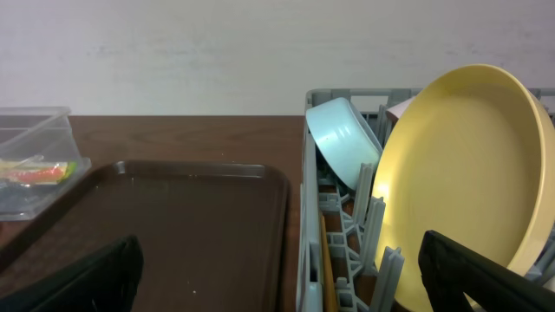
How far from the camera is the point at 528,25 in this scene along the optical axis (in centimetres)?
48.2

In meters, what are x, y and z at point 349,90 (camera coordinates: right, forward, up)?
(0.117, 0.444, 0.101)

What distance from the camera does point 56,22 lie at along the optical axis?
1.816ft

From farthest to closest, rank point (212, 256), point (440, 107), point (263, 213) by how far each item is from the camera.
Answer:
point (263, 213)
point (212, 256)
point (440, 107)

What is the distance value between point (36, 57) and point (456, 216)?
2.605ft

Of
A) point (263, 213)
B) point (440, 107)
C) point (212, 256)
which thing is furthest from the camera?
point (263, 213)

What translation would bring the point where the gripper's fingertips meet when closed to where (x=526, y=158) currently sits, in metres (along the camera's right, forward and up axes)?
(0.159, 0.081, 0.033)

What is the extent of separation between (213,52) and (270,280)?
17.54 inches

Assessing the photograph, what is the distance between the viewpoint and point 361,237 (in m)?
0.298

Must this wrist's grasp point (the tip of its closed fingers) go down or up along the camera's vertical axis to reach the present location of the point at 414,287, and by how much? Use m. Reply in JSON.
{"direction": "down", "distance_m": 0.069}

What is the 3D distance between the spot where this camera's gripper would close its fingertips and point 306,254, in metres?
0.095

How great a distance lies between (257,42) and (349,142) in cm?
32.1

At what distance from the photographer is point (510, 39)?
49.4 cm

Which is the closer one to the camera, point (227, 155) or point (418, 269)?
point (418, 269)

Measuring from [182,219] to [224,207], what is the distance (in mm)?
52

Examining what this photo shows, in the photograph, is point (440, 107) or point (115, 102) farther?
point (115, 102)

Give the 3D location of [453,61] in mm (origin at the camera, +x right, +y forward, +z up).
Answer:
(333, 518, 174)

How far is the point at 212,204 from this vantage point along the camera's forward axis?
0.366 meters

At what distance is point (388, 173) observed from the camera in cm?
30.0

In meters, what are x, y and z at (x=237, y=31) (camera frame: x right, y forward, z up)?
(-0.071, 0.529, 0.232)

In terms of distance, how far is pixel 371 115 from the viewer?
453 millimetres

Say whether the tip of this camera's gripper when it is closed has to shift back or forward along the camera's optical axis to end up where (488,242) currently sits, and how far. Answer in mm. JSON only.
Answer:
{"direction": "forward", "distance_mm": 92}

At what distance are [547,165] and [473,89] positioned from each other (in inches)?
4.08

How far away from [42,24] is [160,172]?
16.96 inches

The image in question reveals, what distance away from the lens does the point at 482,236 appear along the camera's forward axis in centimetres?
19.4

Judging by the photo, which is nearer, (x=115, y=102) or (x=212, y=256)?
(x=212, y=256)

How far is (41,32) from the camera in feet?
1.862
